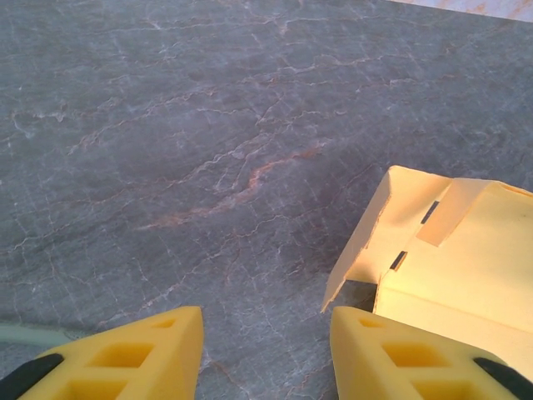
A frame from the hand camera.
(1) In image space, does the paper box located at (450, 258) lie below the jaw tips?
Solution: No.
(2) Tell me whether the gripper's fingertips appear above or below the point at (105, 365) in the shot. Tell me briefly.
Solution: The gripper's fingertips appear above the point at (105, 365) in the shot.
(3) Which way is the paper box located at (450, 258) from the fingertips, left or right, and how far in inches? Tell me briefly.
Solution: That's 5 in right.
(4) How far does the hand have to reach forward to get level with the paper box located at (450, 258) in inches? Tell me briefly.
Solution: 5 in forward.
